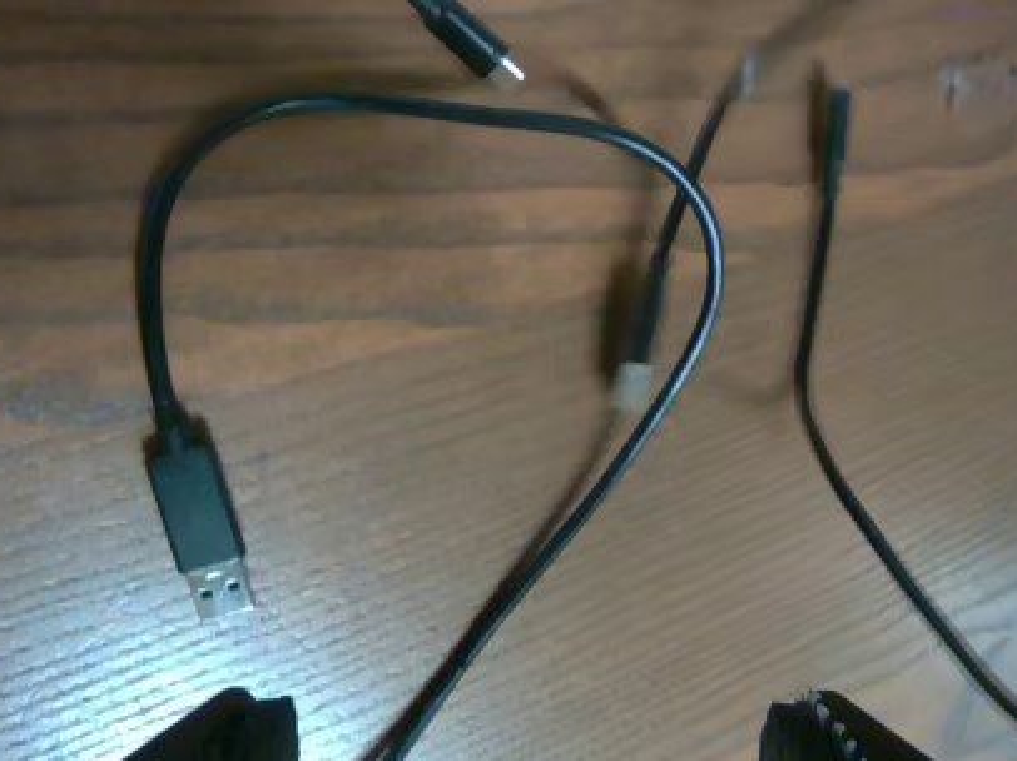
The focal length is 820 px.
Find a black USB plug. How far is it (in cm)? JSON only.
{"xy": [184, 461], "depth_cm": 18.3}
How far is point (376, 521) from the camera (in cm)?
20.9
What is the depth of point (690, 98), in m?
0.240
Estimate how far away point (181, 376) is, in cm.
18.3
